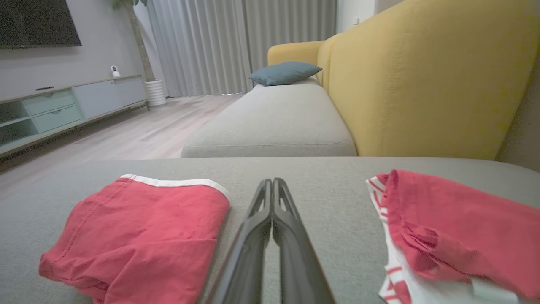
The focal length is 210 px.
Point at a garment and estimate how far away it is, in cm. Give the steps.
Pixel: (147, 228)
Edges: (60, 236), (215, 245)
Size in pixels = √((215 - 60)² + (245 - 236)²) = 155 px
Actual size ≈ 14.8 cm
Depth = focal length × actual size / size in pixels = 210 × 14.8 / 155 = 20.1 cm
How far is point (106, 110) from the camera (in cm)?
227.0
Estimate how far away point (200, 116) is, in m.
2.427
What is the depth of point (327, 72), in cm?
149.2
